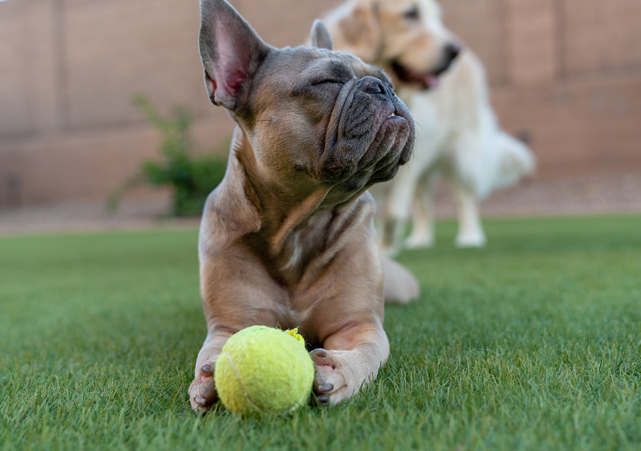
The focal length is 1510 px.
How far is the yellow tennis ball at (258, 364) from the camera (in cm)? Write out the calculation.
Opposite edges: (214, 369), (314, 369)
Actual size ≈ 8.0 cm
Size in pixels = 314 - 214 = 100 px
Distance from the camera = focal length * actual size / size in pixels = 1510 * 8.0 / 100 = 120.8 cm
